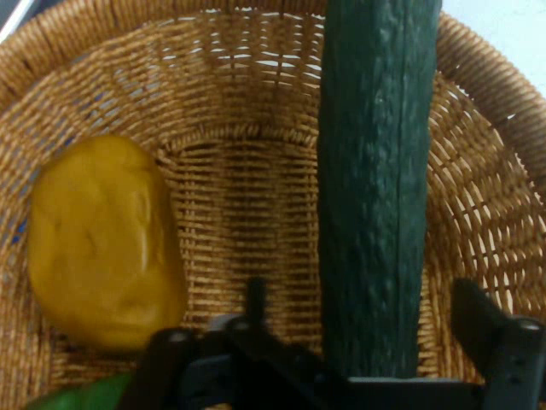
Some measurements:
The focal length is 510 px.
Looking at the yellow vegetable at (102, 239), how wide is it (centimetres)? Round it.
6cm
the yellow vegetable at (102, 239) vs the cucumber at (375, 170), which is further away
The yellow vegetable
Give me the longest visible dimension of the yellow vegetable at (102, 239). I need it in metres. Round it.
0.09m
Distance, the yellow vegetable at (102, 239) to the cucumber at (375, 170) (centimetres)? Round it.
11cm
